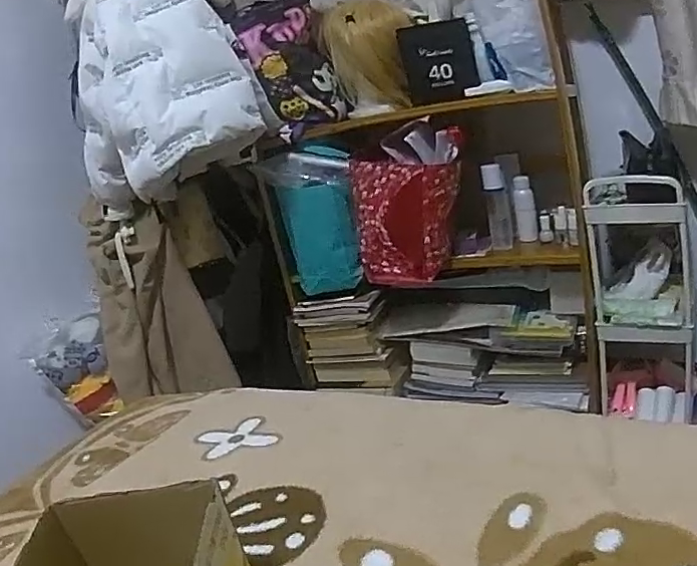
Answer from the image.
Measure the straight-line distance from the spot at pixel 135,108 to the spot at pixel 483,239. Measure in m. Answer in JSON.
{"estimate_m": 0.7}
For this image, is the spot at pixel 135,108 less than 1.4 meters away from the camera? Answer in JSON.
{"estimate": true}
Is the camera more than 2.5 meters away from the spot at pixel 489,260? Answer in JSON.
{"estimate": false}
